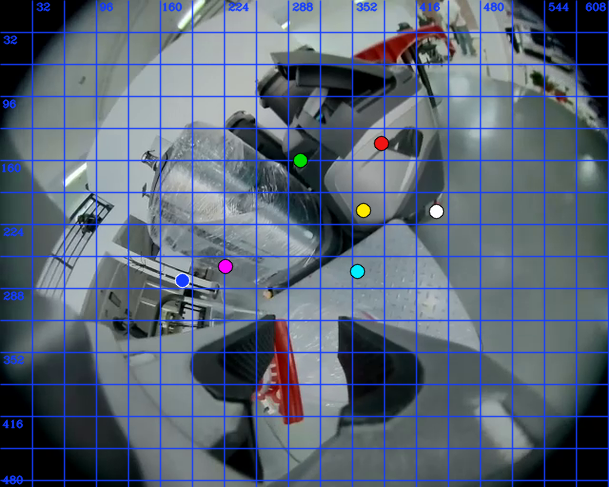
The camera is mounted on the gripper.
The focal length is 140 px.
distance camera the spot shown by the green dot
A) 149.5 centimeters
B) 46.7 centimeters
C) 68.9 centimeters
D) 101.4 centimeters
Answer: B
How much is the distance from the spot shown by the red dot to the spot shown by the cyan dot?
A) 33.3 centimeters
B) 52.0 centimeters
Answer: B
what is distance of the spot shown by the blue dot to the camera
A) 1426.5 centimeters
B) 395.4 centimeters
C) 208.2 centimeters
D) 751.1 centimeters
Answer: C
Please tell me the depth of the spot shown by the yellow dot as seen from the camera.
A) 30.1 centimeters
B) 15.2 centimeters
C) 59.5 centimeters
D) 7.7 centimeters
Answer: C
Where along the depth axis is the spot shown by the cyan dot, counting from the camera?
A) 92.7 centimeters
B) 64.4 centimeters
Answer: B
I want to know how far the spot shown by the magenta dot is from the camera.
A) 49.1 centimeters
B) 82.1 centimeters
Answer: B
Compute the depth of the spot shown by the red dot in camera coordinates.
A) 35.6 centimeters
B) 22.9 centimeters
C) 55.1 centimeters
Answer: A
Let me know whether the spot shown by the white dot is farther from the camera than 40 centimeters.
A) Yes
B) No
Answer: A
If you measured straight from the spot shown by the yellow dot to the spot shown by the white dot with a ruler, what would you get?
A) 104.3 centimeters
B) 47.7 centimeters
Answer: B
